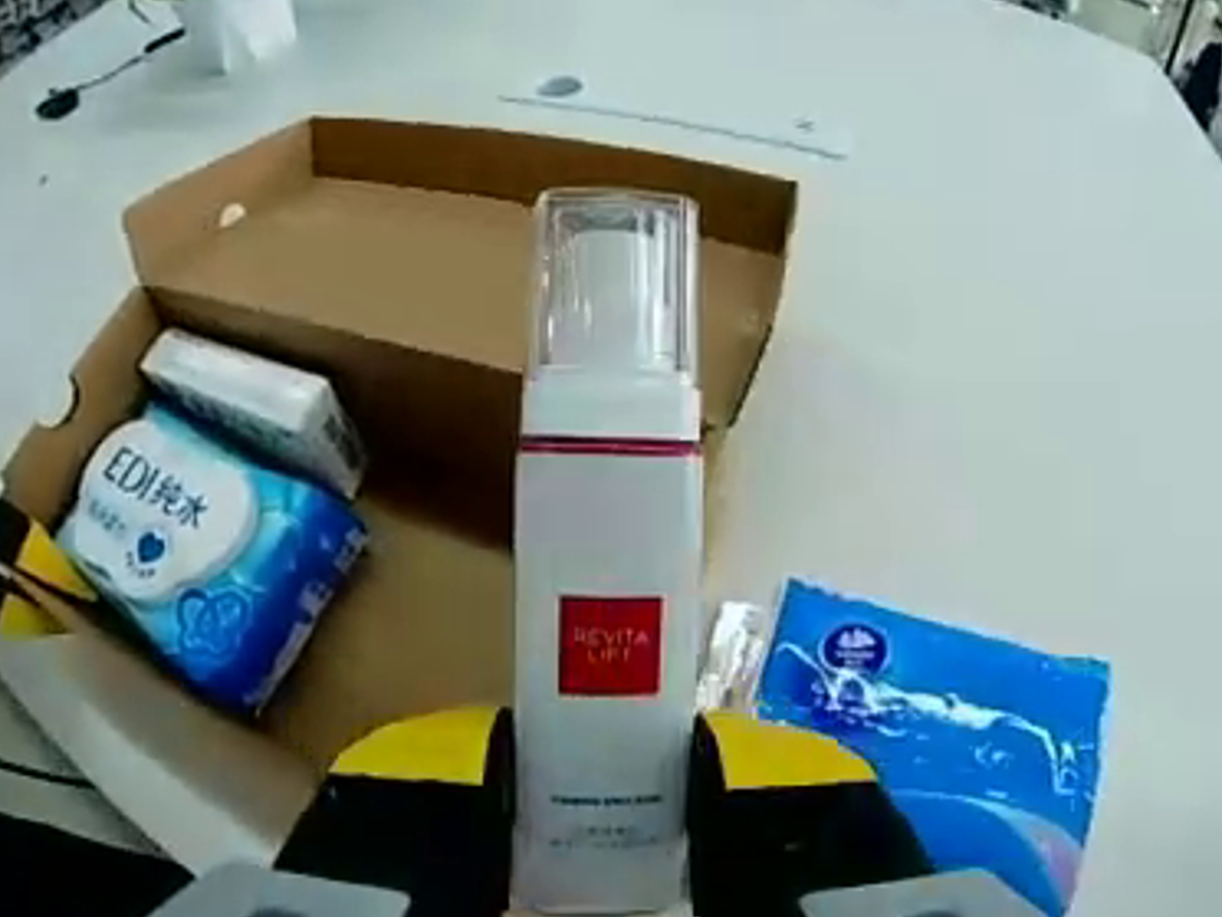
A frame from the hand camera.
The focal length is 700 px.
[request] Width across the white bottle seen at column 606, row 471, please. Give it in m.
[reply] Best guess: 0.027 m.
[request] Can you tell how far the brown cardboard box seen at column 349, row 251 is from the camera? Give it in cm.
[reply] The depth is 32.3 cm.
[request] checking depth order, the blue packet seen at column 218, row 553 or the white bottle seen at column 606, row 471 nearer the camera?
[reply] The nearer one is the white bottle.
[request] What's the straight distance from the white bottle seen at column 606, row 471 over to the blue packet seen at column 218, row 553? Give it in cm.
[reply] ~20.8 cm
